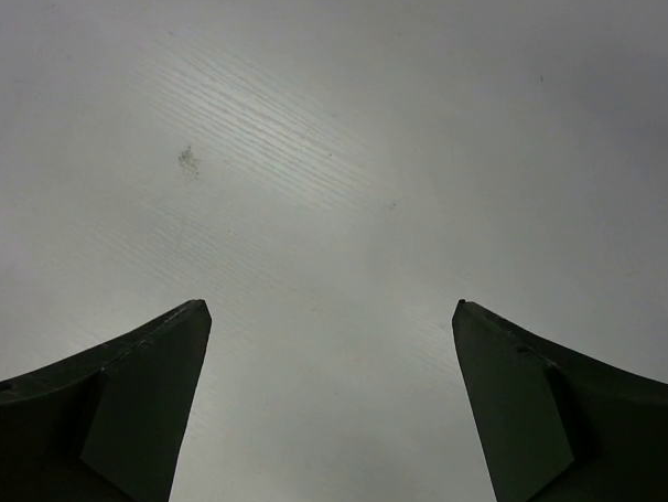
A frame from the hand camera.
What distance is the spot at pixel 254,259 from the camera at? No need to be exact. 0.29 meters or so.
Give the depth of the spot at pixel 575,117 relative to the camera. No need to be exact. Somewhere near 0.29 meters.
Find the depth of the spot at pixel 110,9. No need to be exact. 0.29 meters from the camera.
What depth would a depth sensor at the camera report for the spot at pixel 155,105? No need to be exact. I'd estimate 0.29 meters.
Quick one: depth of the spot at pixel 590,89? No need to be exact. It's roughly 0.29 meters from the lens.
